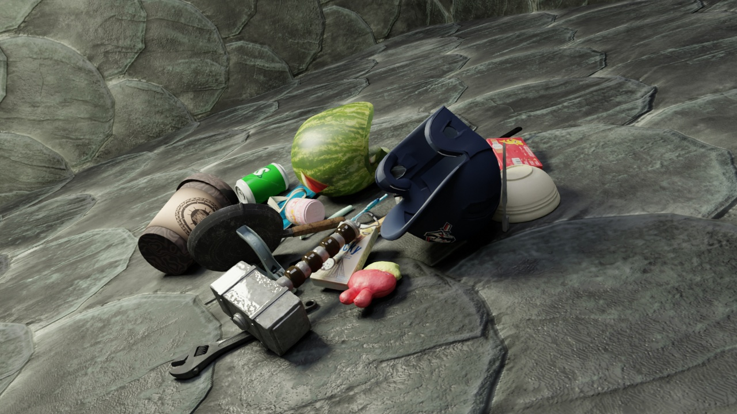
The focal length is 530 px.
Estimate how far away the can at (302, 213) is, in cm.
126.9
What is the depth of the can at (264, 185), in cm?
150.7
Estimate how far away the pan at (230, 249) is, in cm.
113.6
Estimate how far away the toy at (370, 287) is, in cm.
93.0
